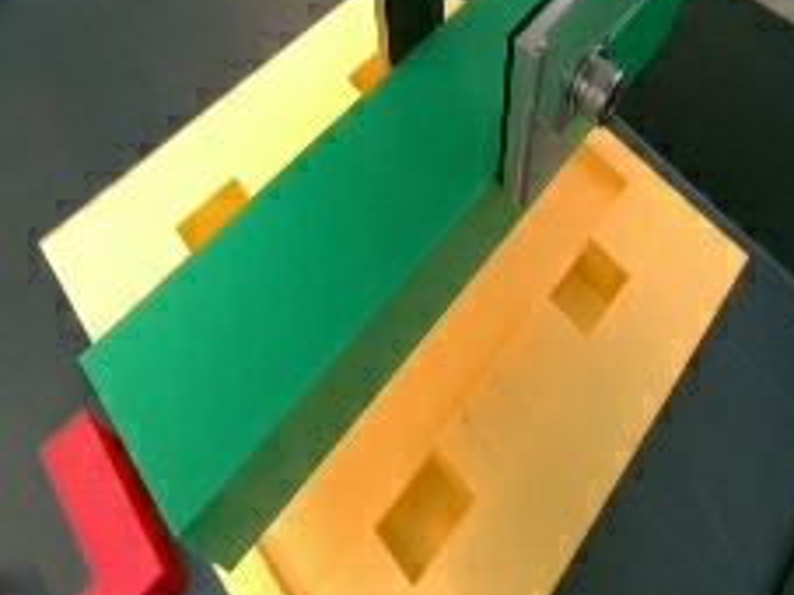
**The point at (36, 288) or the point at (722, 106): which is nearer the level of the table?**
the point at (36, 288)

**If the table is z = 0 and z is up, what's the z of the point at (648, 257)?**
0.054 metres

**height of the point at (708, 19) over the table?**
0.080 metres

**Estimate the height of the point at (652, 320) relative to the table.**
0.054 metres

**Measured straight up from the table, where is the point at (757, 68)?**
0.076 metres

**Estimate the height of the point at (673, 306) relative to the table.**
0.055 metres

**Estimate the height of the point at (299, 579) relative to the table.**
0.042 metres

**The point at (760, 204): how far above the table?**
0.021 metres

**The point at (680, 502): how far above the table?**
0.000 metres

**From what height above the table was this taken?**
0.267 metres

